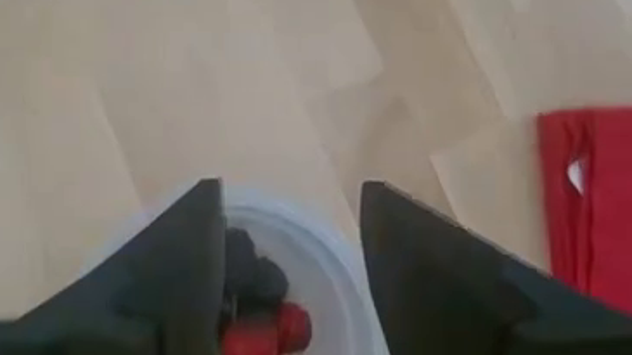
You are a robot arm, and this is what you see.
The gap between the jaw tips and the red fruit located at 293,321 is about 15 centimeters.
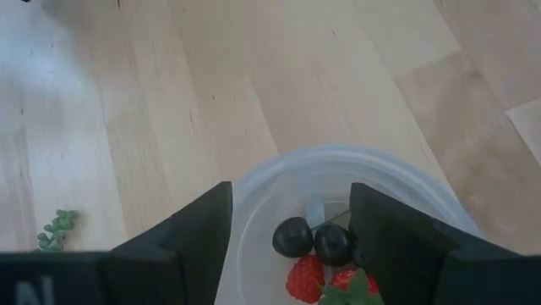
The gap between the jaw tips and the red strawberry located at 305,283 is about 8 centimeters.
